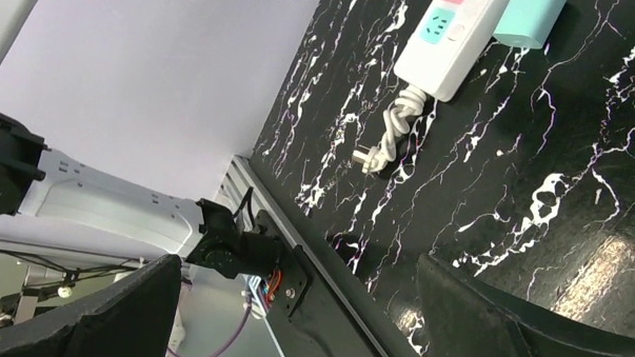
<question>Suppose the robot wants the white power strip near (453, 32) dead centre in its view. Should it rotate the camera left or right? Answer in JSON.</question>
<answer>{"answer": "right"}</answer>
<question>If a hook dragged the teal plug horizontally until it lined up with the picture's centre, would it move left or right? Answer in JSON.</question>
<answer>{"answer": "left"}</answer>
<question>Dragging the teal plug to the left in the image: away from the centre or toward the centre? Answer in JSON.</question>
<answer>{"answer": "toward the centre"}</answer>
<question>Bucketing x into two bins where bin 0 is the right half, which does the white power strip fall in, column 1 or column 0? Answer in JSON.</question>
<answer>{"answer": "column 0"}</answer>
